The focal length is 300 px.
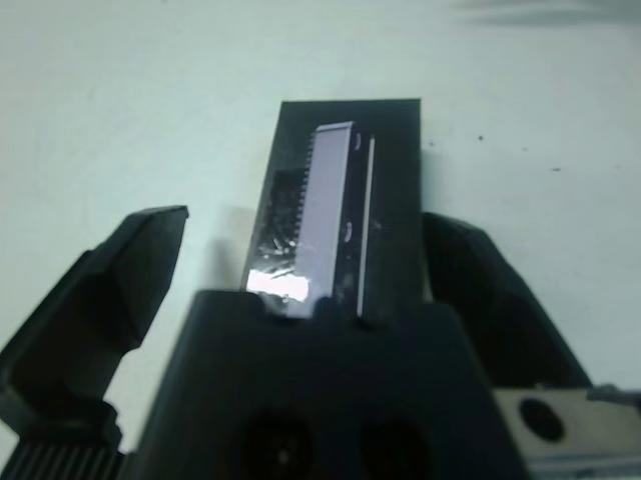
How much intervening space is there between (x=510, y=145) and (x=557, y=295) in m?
0.066

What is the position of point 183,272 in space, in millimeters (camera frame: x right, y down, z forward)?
(-53, 13, 129)

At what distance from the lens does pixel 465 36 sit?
155 millimetres

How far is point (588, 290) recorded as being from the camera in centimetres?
10.3

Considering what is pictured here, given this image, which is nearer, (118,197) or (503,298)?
(503,298)

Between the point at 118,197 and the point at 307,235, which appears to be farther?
the point at 118,197

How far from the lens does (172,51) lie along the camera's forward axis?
0.188m

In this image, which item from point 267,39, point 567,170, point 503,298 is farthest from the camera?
point 267,39

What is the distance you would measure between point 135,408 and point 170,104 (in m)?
0.154

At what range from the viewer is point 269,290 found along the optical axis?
0.311 feet

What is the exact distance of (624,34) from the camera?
0.141 meters

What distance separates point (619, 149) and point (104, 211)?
236 millimetres

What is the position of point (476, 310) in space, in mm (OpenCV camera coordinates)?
(43, 17, 74)

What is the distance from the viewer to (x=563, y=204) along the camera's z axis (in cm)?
11.5

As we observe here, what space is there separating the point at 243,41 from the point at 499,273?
0.190m

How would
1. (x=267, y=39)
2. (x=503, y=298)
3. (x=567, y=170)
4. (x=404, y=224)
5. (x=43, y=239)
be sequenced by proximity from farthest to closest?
1. (x=267, y=39)
2. (x=43, y=239)
3. (x=567, y=170)
4. (x=404, y=224)
5. (x=503, y=298)

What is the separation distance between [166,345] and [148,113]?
0.430ft

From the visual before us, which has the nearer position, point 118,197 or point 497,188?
point 497,188

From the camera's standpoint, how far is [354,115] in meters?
0.114

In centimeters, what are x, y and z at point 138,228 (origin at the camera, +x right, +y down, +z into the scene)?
(-4.6, -0.4, 8.1)

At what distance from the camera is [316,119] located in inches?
4.59

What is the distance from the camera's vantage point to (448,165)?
12.8 cm

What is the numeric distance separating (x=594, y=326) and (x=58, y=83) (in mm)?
310
